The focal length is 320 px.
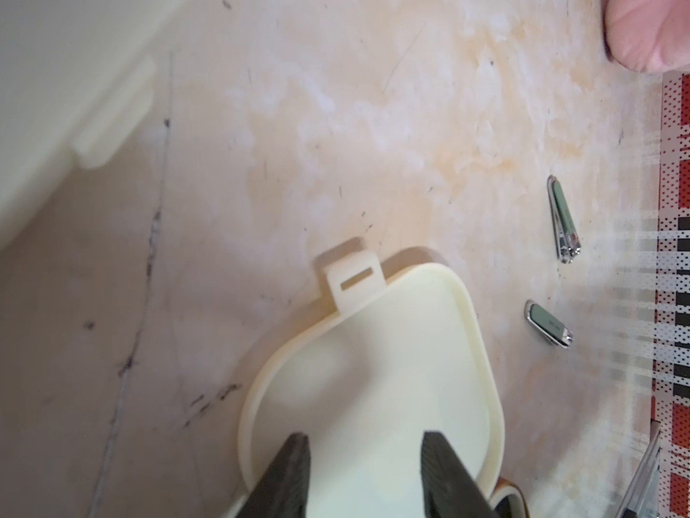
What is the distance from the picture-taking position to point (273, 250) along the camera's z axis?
0.308 ft

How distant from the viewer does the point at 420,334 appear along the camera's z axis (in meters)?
0.13

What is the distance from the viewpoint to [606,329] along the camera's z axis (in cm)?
29.4

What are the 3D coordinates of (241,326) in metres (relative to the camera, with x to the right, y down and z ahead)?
(-0.028, 0.017, 0.089)

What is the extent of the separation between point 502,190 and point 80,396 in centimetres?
18.2

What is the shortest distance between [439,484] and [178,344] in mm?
69

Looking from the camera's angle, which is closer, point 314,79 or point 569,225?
point 314,79

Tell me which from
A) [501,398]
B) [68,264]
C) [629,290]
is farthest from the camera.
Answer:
[629,290]

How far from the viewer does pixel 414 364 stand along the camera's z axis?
125 mm

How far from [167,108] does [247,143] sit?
0.02 meters

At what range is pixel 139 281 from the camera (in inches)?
2.97

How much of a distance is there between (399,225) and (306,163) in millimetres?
43

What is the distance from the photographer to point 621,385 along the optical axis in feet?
1.10

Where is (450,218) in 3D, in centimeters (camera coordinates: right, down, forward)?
(4.8, -1.7, 14.3)

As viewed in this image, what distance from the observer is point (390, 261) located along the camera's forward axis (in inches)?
4.79

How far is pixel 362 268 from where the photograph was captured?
0.11 metres

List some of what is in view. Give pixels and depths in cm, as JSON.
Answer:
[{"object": "lid", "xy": [371, 372], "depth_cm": 11.2}]

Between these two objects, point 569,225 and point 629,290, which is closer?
point 569,225
